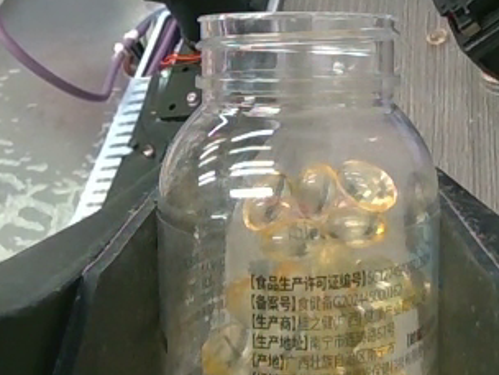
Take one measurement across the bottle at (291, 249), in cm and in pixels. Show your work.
Actual size ≈ 4.6 cm
Opposite edges: (160, 249), (437, 249)
Size in the image = 437 - 160 = 277 px
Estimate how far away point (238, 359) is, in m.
0.096
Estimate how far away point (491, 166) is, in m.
0.389
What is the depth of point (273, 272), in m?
0.095
